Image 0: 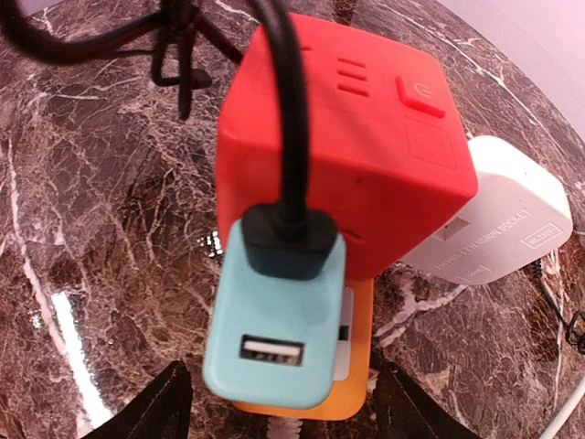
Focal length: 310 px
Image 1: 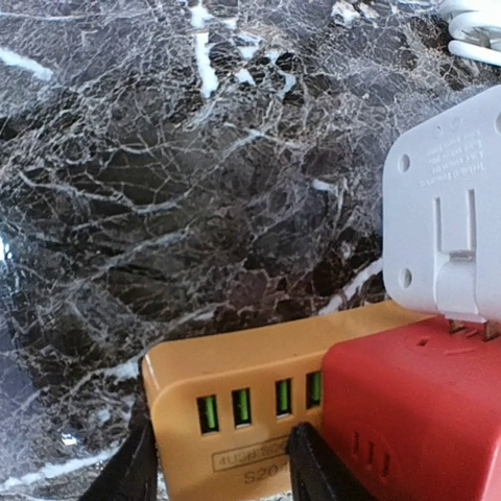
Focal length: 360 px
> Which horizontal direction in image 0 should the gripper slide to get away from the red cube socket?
left
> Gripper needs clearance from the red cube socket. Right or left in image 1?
left
